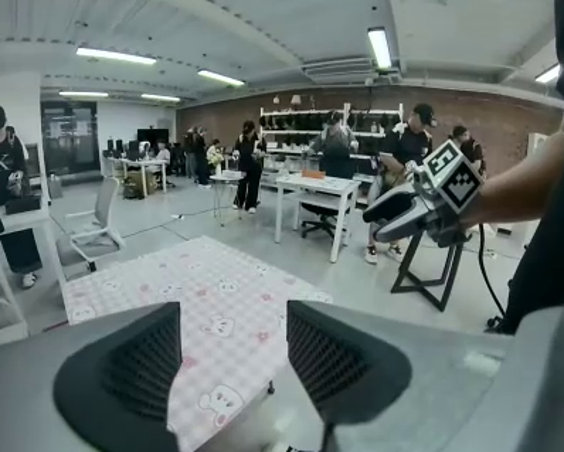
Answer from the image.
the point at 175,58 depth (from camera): 9.4 ft
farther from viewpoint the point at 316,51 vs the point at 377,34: the point at 316,51
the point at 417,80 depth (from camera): 10.0 ft
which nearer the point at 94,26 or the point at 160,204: the point at 94,26
